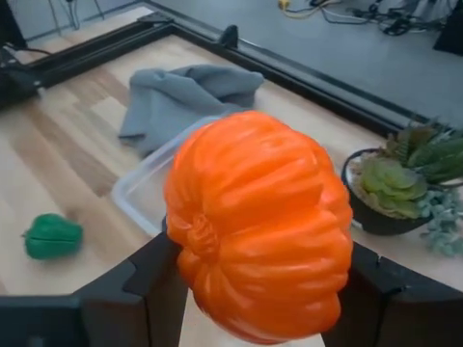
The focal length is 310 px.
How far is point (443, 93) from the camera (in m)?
2.00
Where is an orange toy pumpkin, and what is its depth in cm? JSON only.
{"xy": [256, 193], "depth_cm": 6.8}
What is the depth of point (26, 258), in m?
0.34
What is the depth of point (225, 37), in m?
0.61
